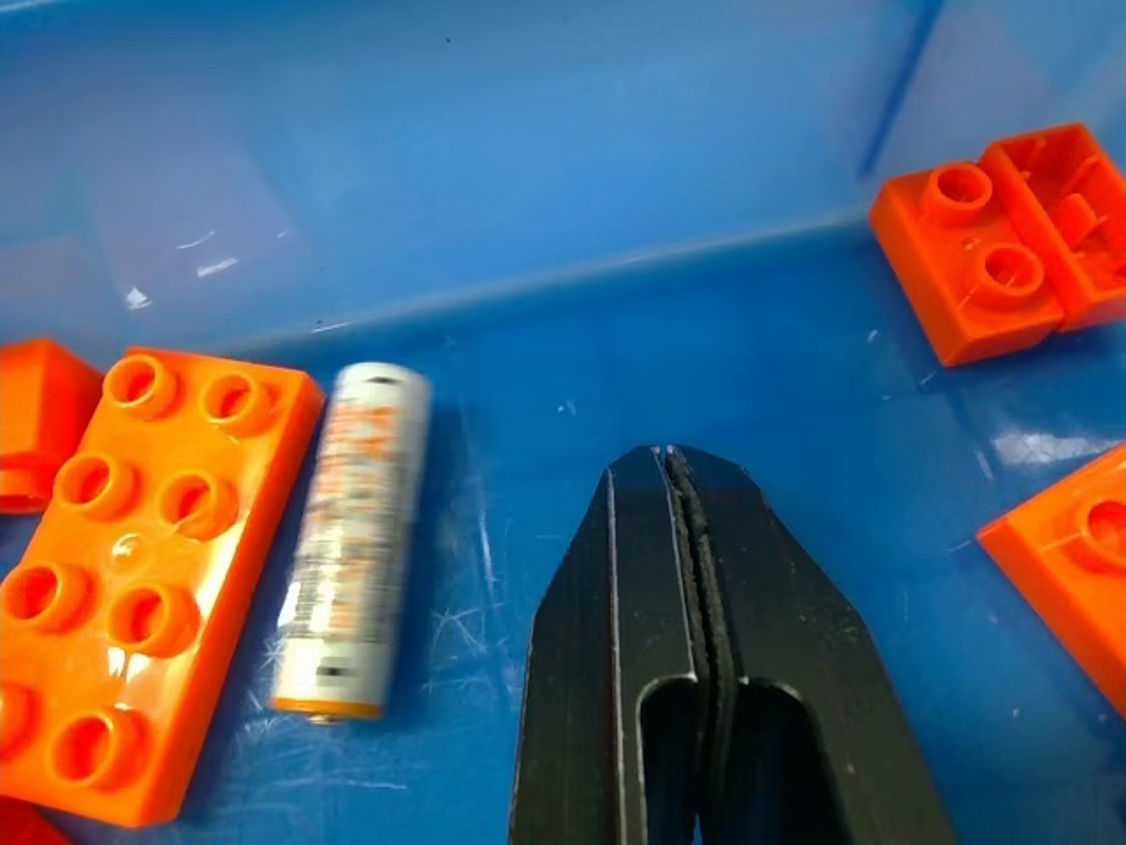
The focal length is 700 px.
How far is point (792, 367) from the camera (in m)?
0.114
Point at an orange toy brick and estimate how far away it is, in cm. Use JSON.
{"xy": [122, 573], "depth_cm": 9.6}
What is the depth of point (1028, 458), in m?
0.104
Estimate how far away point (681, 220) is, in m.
0.117
